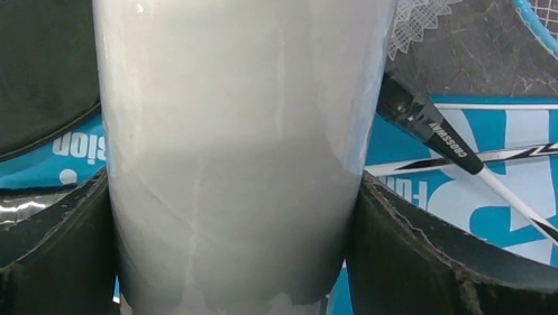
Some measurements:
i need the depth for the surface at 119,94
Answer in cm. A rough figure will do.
9 centimetres
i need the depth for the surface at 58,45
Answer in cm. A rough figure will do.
26 centimetres
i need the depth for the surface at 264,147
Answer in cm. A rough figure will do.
9 centimetres
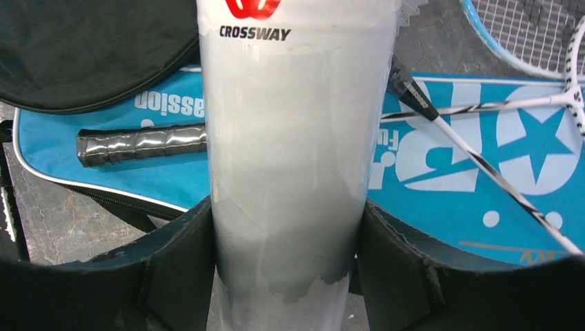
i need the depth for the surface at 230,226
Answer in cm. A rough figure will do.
11 centimetres
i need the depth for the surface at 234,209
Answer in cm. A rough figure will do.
10 centimetres
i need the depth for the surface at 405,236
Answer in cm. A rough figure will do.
9 centimetres
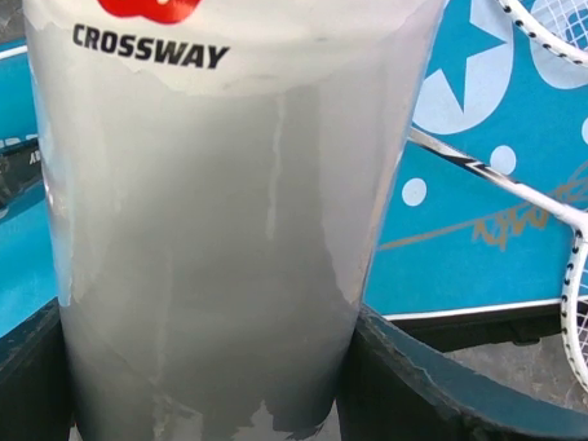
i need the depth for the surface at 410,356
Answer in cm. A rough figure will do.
10 centimetres
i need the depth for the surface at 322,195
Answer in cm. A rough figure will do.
8 centimetres
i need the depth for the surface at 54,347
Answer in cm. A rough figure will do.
11 centimetres
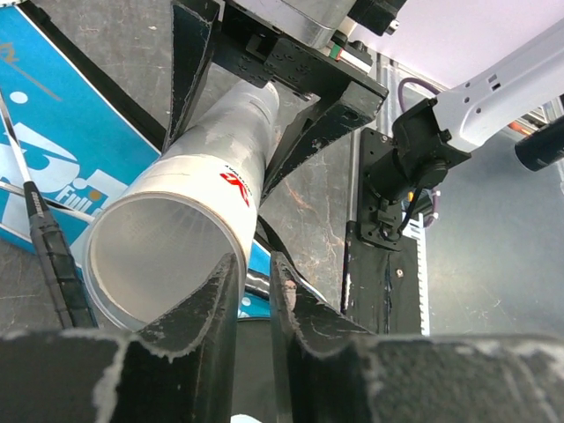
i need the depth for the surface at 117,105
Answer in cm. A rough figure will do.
43 centimetres
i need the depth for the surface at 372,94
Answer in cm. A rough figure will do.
19 centimetres
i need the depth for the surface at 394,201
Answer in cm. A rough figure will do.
55 centimetres
